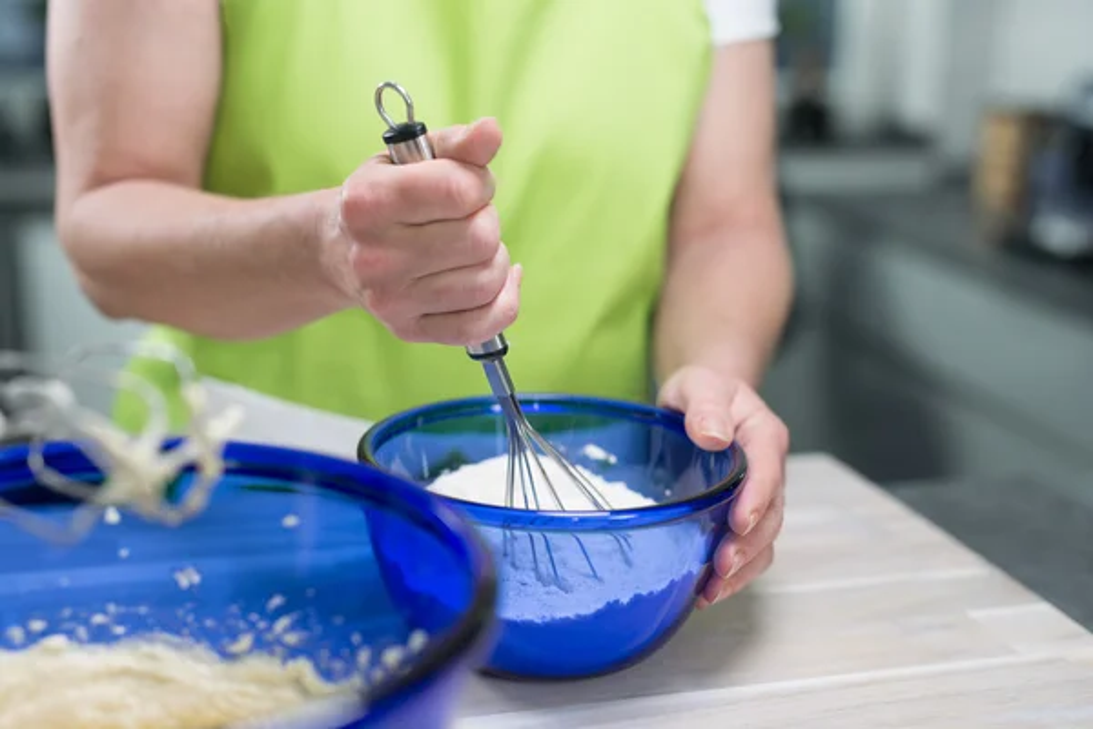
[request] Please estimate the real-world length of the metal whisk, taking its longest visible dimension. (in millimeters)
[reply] 280 mm
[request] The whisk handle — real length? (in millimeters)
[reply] 141 mm
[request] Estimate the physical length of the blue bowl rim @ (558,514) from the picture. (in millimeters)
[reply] 176 mm
